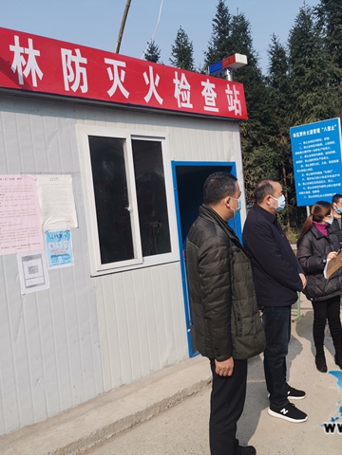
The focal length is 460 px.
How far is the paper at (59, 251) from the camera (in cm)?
368.8
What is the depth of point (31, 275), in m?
3.523
